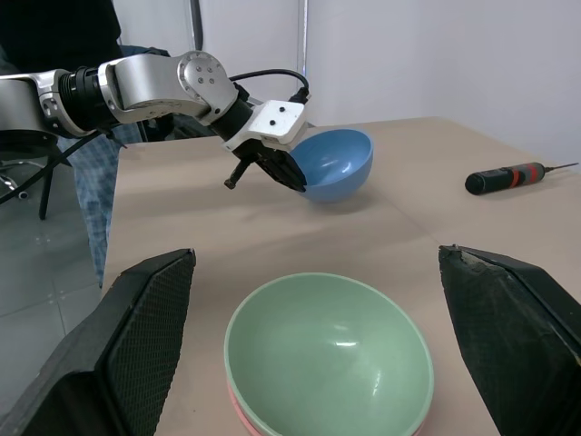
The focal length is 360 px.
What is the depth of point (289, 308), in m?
0.285
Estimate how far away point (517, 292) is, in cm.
6.9
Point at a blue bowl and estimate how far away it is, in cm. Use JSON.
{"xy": [333, 158], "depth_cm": 53.0}
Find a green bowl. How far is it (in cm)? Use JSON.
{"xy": [325, 358], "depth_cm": 29.5}
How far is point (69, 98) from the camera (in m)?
0.324
